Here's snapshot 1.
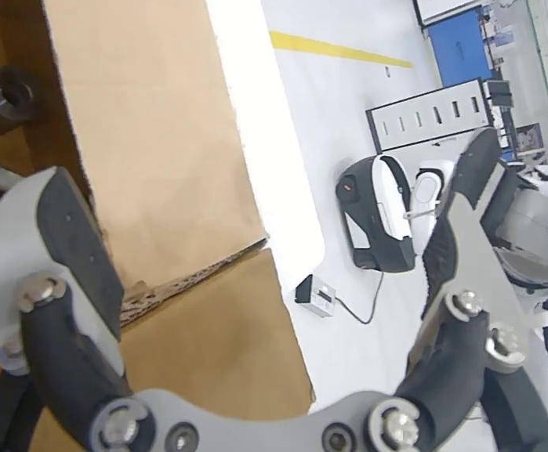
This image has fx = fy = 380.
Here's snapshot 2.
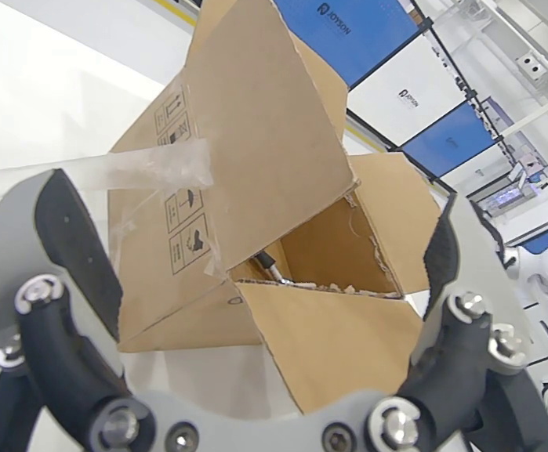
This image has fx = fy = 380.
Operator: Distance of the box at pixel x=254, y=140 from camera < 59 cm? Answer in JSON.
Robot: {"value": true}
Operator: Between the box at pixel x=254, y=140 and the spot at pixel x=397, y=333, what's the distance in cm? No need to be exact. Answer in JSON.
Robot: {"value_cm": 24}
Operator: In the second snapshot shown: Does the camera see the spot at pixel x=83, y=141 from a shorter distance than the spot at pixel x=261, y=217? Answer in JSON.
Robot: {"value": false}
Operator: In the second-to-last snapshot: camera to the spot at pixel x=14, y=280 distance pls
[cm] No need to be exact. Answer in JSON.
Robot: {"value_cm": 8}
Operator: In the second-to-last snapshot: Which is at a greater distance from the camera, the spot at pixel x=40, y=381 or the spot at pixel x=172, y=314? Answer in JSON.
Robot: {"value": "spot at pixel x=172, y=314"}
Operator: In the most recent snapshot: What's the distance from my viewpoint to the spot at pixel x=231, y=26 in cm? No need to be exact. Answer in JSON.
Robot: {"value_cm": 30}
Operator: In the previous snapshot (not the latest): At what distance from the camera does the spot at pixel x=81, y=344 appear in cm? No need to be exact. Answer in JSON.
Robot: {"value_cm": 7}
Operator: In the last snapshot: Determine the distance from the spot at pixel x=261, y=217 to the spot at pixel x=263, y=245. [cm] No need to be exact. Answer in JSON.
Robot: {"value_cm": 2}
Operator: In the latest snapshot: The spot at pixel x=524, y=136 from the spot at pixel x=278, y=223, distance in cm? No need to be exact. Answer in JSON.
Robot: {"value_cm": 666}
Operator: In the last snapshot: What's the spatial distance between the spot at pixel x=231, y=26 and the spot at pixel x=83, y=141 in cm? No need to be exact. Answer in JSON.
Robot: {"value_cm": 24}
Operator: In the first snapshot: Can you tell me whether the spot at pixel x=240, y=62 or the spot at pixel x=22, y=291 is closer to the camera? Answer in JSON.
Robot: {"value": "spot at pixel x=22, y=291"}
